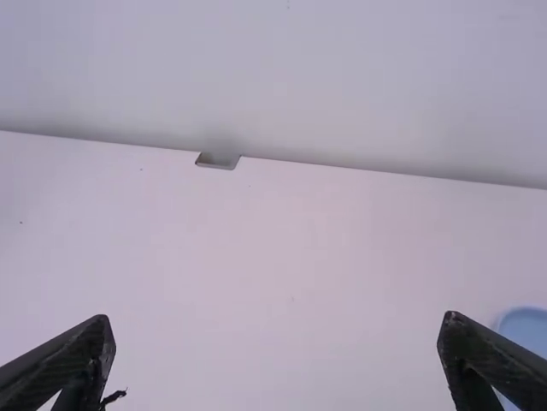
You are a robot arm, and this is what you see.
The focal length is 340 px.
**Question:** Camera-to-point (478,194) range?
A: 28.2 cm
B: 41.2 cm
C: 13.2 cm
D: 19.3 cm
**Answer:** B: 41.2 cm

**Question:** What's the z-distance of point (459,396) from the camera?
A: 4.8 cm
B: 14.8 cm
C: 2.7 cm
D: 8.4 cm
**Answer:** D: 8.4 cm

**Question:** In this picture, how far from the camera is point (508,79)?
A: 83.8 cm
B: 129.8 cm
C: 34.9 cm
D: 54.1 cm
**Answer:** C: 34.9 cm

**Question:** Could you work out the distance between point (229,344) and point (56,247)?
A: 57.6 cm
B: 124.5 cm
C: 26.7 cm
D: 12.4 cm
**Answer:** C: 26.7 cm

